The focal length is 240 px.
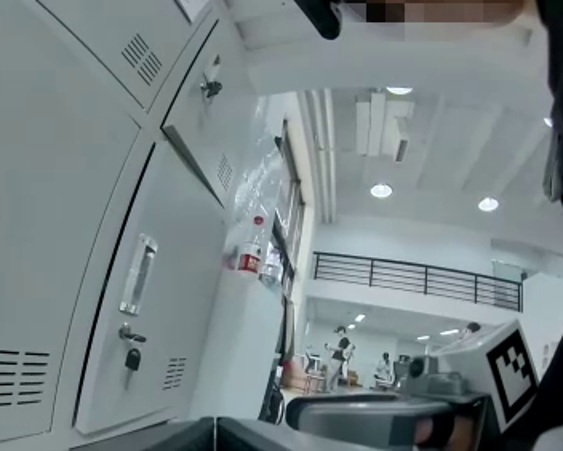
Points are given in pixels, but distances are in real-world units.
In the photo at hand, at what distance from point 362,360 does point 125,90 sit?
587.8 cm

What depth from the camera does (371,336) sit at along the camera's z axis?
16.846ft

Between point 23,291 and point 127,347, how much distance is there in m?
0.158

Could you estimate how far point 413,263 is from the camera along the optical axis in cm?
582.1

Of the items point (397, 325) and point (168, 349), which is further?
point (397, 325)

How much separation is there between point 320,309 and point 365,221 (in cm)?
254.7

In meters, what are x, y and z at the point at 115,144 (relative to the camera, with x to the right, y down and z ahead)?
(-0.200, -0.117, 0.269)

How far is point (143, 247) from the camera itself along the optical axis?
28.8cm

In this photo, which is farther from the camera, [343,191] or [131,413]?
[343,191]

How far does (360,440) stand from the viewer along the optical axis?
0.116 metres

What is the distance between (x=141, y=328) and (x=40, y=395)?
0.531 ft

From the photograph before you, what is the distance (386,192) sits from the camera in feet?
20.409

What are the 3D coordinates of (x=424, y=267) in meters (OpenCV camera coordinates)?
(3.494, 0.840, 5.776)

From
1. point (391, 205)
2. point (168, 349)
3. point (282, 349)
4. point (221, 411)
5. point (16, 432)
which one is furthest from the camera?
point (391, 205)

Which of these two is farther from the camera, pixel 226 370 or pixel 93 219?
pixel 226 370

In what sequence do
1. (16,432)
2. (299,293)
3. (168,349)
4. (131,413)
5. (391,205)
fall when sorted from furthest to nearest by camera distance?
(391,205), (299,293), (168,349), (131,413), (16,432)

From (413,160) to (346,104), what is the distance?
1902 mm

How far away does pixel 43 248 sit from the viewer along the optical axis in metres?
0.166

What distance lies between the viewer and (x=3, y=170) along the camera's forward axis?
0.429 feet

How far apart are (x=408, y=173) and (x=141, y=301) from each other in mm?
6450

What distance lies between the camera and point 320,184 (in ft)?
20.014

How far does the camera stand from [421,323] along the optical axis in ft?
17.200

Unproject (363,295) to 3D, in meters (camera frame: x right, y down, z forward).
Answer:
(1.921, 1.488, 5.468)
